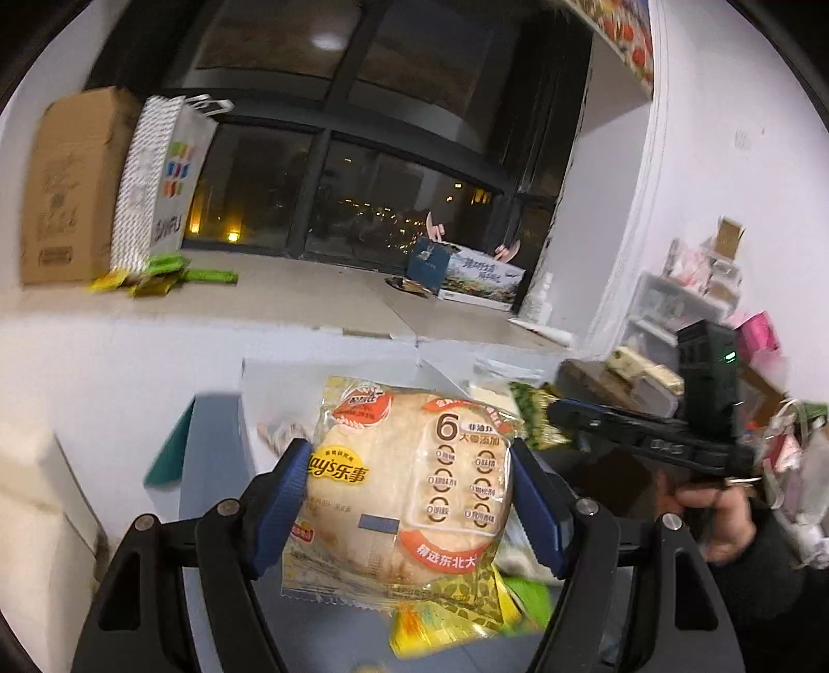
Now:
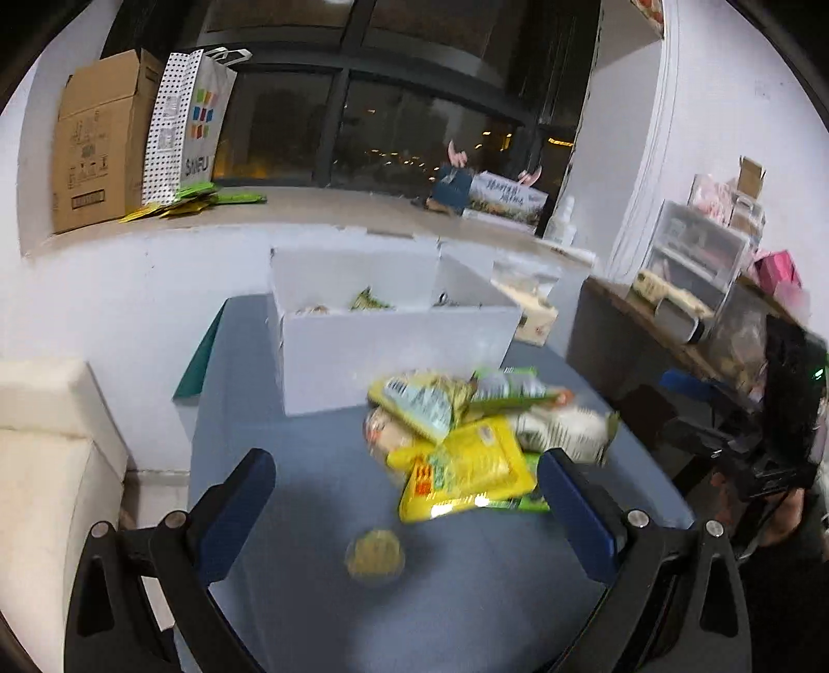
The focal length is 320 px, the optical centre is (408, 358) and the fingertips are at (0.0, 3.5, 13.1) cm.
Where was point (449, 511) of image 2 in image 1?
[440, 648]
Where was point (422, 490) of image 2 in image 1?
[412, 631]
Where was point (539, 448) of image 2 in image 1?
[519, 573]
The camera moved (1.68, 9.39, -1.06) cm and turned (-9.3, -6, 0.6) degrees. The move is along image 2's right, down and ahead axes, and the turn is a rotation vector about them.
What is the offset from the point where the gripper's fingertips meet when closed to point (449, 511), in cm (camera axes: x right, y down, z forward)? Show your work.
Same point in image 1: (440, 648)
Lens distortion: too large to triangulate
Depth by eye ≈ 24.9 cm
Right of the camera ≈ 3.5 cm
Down from the camera ≈ 13.0 cm
From the fingertips = (right, down, depth) − fingertips = (3.5, 13.0, 24.9) − (0.0, 3.5, 13.1) = (3.5, 9.5, 11.8) cm
Between the fingers? no
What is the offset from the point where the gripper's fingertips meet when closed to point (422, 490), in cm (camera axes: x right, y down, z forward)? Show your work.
Same point in image 1: (412, 631)
Lens distortion: too large to triangulate
Depth by eye ≈ 25.6 cm
Right of the camera ≈ 1.2 cm
Down from the camera ≈ 11.3 cm
From the fingertips = (right, down, depth) − fingertips = (1.2, 11.3, 25.6) − (0.0, 3.5, 13.1) = (1.2, 7.8, 12.5) cm
Between the fingers? no
